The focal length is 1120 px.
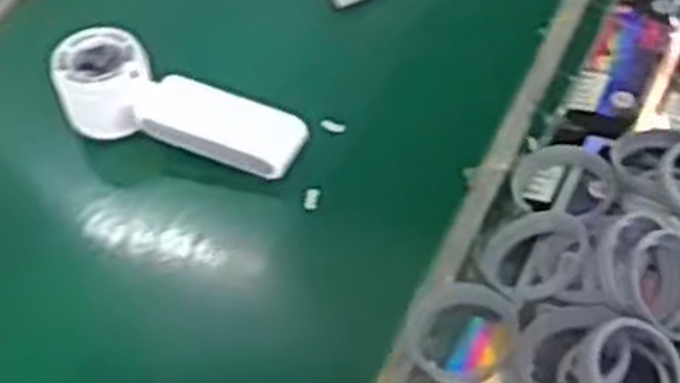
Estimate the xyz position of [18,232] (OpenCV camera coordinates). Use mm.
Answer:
(-205, 27, 736)

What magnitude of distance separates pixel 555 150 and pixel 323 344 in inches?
9.22

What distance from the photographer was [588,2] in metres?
0.77

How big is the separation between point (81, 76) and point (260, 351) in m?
0.22

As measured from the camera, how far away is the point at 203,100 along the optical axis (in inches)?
29.31

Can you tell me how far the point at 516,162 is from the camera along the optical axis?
675 mm

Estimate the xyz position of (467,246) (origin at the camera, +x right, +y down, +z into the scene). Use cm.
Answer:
(7.4, 3.2, 64.3)

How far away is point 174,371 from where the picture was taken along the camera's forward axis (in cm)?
76.1

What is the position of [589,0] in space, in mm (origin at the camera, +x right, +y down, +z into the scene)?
(173, -132, 771)

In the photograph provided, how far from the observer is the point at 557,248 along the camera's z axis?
0.62 m

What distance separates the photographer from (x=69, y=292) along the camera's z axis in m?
0.73

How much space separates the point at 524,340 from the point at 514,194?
103 mm

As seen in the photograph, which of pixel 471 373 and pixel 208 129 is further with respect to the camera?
pixel 208 129

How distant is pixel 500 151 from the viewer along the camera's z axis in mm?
687

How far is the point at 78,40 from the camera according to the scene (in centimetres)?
75.2

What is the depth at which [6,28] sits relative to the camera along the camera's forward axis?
85.2cm

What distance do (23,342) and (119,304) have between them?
6.7 centimetres

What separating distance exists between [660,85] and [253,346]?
1.074 feet

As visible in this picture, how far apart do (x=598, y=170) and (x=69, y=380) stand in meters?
0.35
